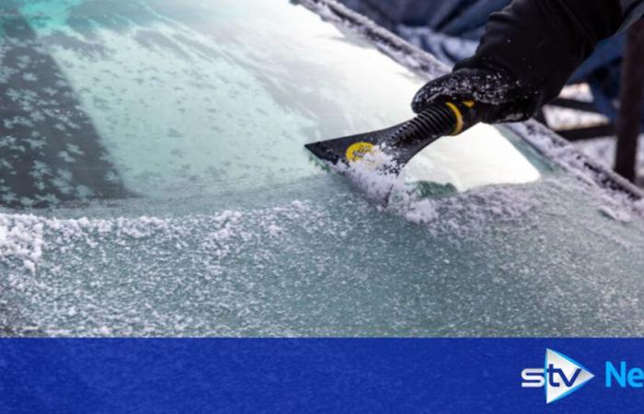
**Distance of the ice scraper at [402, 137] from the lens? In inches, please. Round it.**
around 43 inches

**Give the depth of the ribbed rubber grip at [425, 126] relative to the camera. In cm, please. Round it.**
around 109 centimeters

